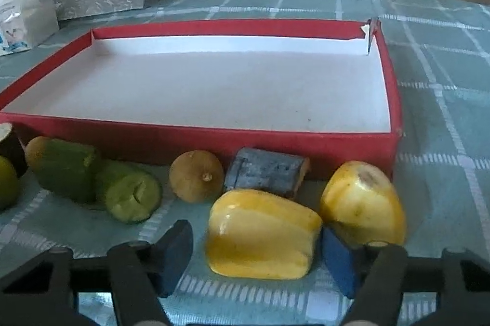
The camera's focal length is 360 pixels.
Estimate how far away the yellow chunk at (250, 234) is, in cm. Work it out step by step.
Actual span ≈ 4.6 cm
Opposite edges: (208, 226), (314, 247)
Apparent span = √((314 − 208)² + (247 − 226)²) = 108 px
Depth = focal length × actual span ÷ apparent span = 360 × 4.6 ÷ 108 = 15.3 cm
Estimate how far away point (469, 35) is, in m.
0.41
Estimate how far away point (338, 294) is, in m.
0.14
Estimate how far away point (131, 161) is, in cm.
22.1
